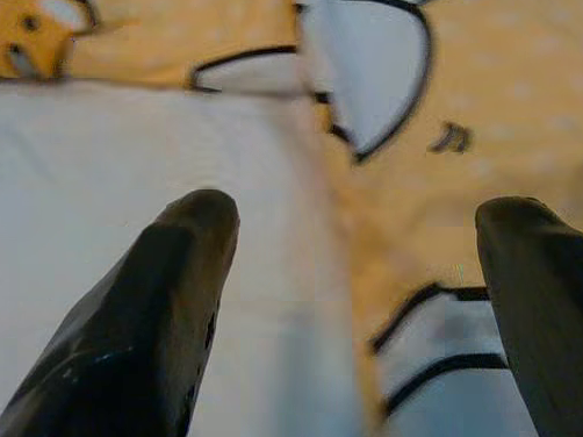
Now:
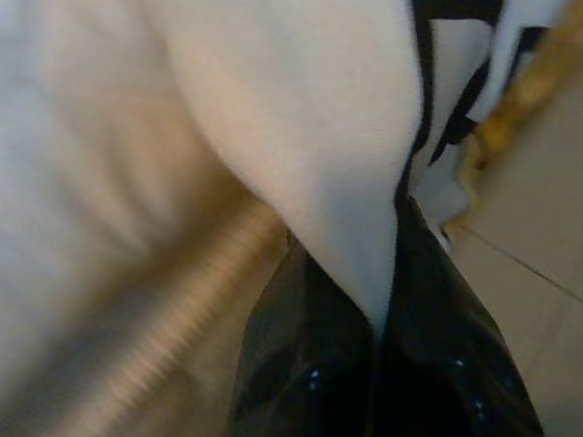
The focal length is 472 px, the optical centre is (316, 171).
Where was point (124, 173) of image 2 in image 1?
out of view
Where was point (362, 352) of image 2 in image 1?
on the gripper
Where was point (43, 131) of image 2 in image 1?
out of view
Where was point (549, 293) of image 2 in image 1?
out of view
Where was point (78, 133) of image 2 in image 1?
out of view
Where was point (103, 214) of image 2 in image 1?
out of view
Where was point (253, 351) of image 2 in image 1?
on the gripper
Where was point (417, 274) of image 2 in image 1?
on the gripper
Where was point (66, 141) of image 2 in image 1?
out of view
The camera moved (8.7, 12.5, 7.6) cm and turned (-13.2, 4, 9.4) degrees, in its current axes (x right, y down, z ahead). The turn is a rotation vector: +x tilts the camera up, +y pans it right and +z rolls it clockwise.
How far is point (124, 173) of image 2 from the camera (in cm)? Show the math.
Match in image 1: out of view, so can't triangulate
Depth by eye ≈ 13.7 cm
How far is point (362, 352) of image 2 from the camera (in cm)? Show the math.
Match in image 1: it moves with the camera, so can't triangulate
Depth by eye ≈ 5.8 cm
